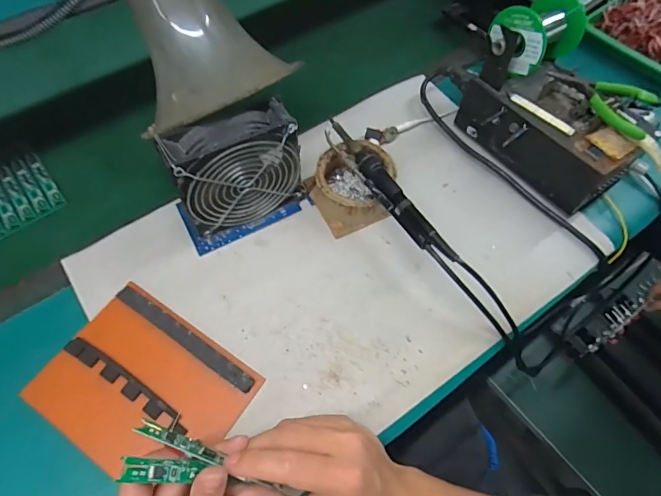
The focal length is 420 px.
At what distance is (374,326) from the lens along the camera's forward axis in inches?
16.19

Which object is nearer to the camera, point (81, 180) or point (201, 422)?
point (201, 422)

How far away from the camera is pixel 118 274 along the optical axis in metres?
0.431

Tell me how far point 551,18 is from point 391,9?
0.250m

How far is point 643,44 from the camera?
56.9cm

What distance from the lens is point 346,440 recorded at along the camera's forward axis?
305 mm

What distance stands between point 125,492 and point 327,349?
19.2 cm

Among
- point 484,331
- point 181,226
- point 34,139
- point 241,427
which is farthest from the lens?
point 34,139

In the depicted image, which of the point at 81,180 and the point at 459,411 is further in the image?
the point at 459,411

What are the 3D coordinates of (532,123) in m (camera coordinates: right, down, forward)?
(0.211, -0.130, 0.440)

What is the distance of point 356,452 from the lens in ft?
0.976

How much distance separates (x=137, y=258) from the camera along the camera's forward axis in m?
0.443

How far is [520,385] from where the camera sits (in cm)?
65.1

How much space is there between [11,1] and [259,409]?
0.806m

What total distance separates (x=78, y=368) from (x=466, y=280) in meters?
0.360

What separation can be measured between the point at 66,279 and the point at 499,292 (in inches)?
17.27

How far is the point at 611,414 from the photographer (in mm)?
631

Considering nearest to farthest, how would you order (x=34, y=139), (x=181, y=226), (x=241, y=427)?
1. (x=241, y=427)
2. (x=181, y=226)
3. (x=34, y=139)

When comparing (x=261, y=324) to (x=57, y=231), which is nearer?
(x=261, y=324)

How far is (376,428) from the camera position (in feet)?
1.208

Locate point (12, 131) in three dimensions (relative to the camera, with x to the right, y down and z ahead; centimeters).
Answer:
(-39.3, -14.4, 52.1)

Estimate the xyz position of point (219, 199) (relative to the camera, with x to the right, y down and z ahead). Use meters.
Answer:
(-0.108, -0.046, 0.406)

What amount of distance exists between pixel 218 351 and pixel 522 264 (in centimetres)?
31.7
